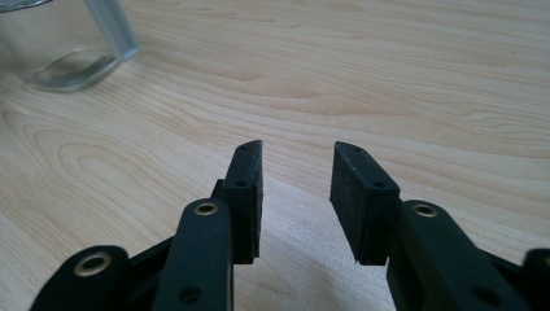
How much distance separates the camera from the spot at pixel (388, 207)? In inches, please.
Roughly 3 inches.

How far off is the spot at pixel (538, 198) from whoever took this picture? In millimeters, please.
Roughly 147 millimeters.

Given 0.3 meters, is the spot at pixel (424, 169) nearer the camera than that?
Yes.

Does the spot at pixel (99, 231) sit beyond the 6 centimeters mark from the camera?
Yes.

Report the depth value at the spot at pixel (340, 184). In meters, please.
Roughly 0.10 meters.

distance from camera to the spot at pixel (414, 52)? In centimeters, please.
Roughly 25 centimeters.

